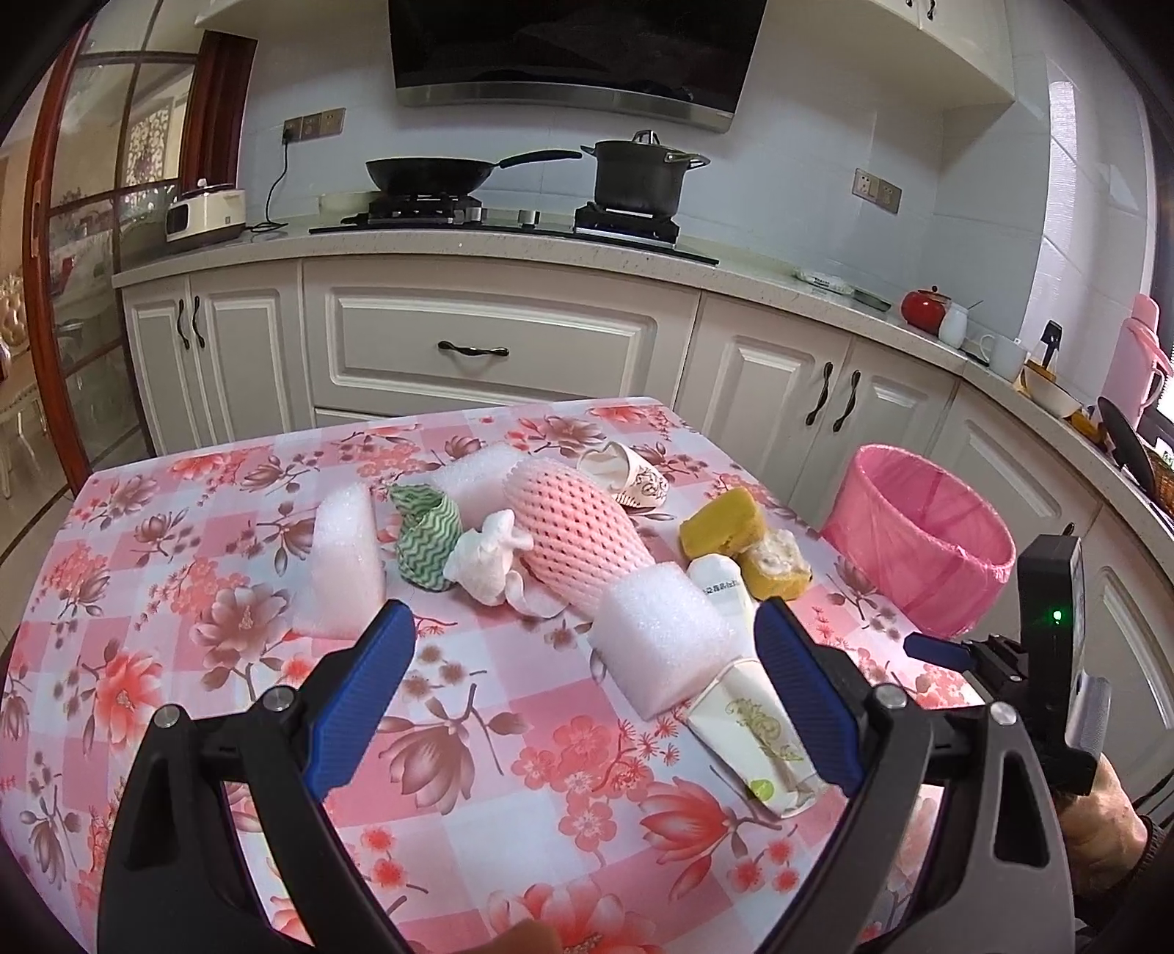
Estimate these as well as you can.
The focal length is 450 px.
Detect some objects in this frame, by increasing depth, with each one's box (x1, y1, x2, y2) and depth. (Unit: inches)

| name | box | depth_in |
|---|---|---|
| white foam block | [589, 563, 748, 720] | 8.8 |
| crushed paper cup | [685, 659, 827, 818] | 8.8 |
| white foam block | [307, 484, 386, 638] | 8.8 |
| white crumpled tissue | [443, 509, 566, 619] | 10.4 |
| crushed paper cup | [389, 484, 462, 592] | 10.7 |
| pink foam fruit net | [505, 458, 655, 616] | 11.3 |
| pink trash bin | [822, 445, 1016, 638] | 12.4 |
| yellow sponge | [736, 530, 812, 601] | 12.9 |
| white foam block | [398, 443, 527, 530] | 13.1 |
| yellow sponge | [679, 487, 767, 561] | 13.3 |
| crushed paper cup | [578, 442, 668, 510] | 15.1 |
| black cooking pot | [582, 130, 710, 218] | 29.7 |
| black frying pan | [366, 149, 581, 197] | 30.0 |
| red kettle | [900, 285, 952, 335] | 34.7 |

